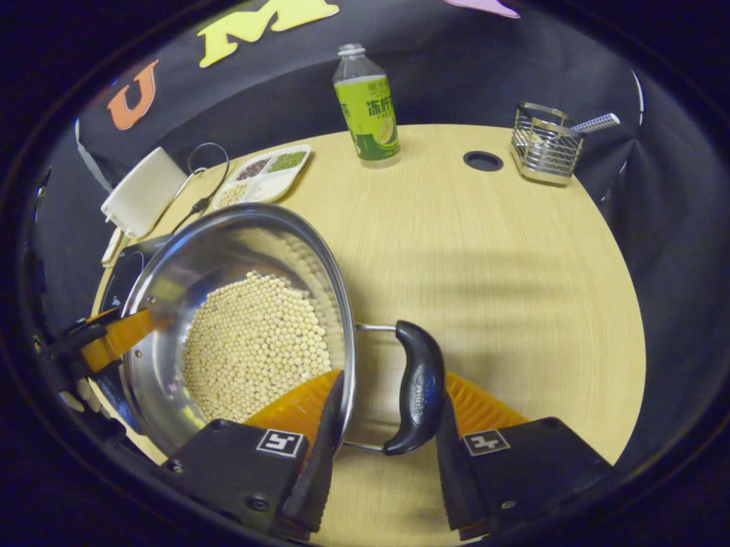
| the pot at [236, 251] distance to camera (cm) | 22.8 |
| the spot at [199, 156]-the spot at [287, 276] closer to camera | spot at [287, 276] |
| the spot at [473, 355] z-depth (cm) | 16.1 |
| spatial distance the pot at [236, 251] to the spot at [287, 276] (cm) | 6.7 |
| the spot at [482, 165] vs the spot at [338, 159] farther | spot at [338, 159] |
